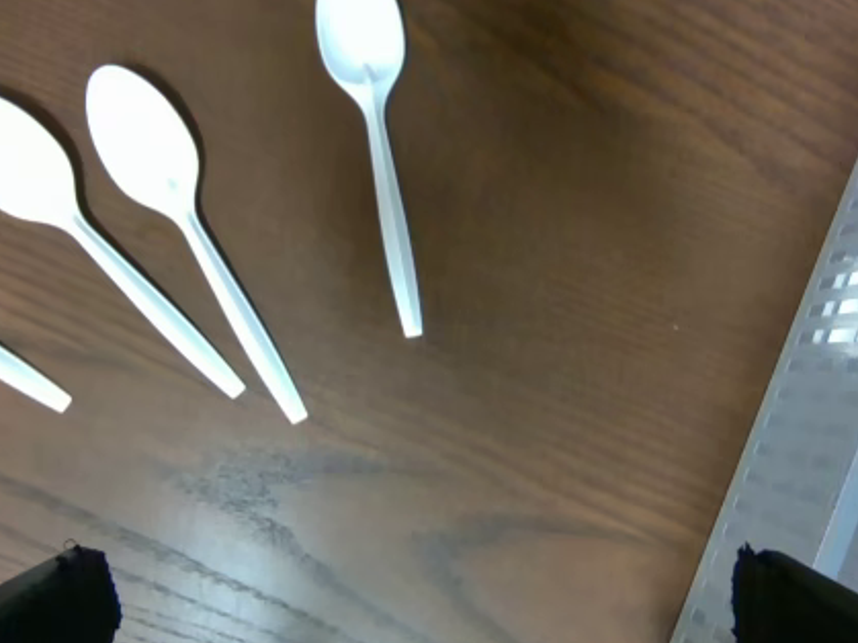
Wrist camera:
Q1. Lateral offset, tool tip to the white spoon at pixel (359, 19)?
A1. 1.0 inches to the left

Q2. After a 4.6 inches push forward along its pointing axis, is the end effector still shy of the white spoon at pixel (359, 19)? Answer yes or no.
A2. Yes

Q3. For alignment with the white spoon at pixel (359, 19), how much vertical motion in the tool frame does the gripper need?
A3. 3.0 inches up

